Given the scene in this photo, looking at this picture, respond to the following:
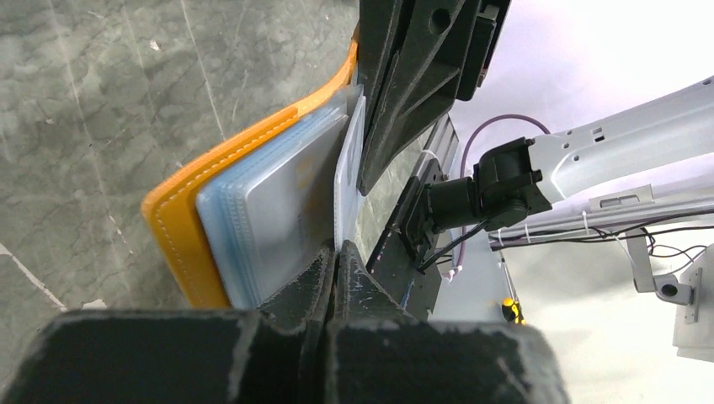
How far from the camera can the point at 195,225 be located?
0.355 ft

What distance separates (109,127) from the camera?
0.563 feet

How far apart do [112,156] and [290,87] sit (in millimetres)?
160

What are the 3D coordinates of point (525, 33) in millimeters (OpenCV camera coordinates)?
(277, -279, 588)

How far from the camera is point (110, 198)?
6.54 inches

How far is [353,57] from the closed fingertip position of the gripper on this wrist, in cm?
8.1

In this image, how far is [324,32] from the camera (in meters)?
0.369

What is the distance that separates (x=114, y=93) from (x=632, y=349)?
4.633 feet

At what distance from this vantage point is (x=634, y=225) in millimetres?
674

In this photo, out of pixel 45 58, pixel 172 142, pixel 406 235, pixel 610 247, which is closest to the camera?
pixel 45 58

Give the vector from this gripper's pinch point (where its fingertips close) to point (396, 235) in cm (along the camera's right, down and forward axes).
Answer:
(5.0, 1.7, 25.4)

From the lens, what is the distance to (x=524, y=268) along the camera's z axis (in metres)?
1.054

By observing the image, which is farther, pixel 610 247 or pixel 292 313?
pixel 610 247

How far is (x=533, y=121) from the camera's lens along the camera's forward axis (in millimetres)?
650

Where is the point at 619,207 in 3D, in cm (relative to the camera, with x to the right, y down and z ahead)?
(50.5, 0.6, 69.0)

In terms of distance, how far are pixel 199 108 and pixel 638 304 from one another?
4.008 feet

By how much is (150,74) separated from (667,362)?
146.2 cm

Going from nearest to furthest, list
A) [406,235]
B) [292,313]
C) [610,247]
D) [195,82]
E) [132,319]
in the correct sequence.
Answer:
[132,319] → [292,313] → [195,82] → [406,235] → [610,247]

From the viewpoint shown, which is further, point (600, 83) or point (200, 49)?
point (600, 83)

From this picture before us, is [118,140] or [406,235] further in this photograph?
[406,235]

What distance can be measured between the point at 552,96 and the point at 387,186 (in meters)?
0.402

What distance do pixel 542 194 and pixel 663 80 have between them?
360mm

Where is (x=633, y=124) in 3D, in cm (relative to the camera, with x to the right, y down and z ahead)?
(26.3, -7.5, 34.0)

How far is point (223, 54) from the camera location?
0.801 feet

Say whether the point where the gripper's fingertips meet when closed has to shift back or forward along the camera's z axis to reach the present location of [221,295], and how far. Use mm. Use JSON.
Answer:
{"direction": "back", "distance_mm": 19}

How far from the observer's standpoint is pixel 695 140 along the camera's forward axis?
0.317 metres

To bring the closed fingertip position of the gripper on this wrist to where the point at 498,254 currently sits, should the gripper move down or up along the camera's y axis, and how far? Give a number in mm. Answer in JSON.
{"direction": "down", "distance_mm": 98}
